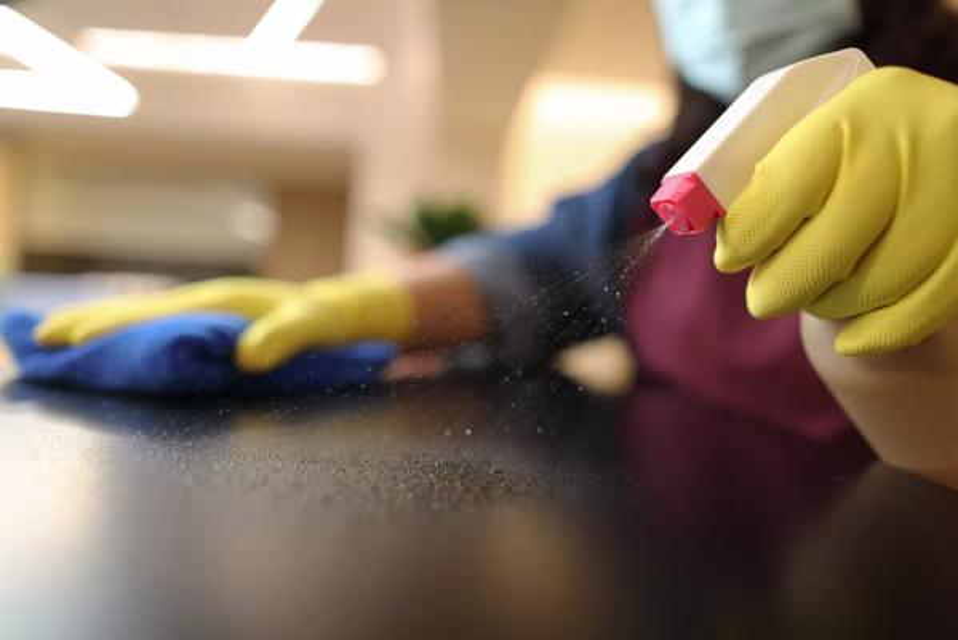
Input: What's the z-distance of the green plant seen at <435, 223> from the camera?
A: 3128 mm
B: 2182 mm
C: 1523 mm
Output: B: 2182 mm
Input: What's the z-distance of pixel <80, 530> from the camera?
A: 218 mm
B: 393 mm
C: 711 mm
Output: B: 393 mm
Input: What's the z-distance of the yellow rubber glove seen at <261, 304> from the camera?
A: 732 mm
B: 1152 mm
C: 466 mm
Output: A: 732 mm
Input: What's the z-distance of the red nozzle seen at <686, 204> from the camera?
A: 693 mm
B: 431 mm
Output: B: 431 mm
Input: What's the z-distance of pixel <117, 519> from the camera?
A: 399 mm
B: 264 mm
Output: A: 399 mm
Input: What's the z-distance of pixel <880, 327> from the camera?
A: 125 mm
B: 453 mm
C: 238 mm
D: 860 mm
Output: B: 453 mm
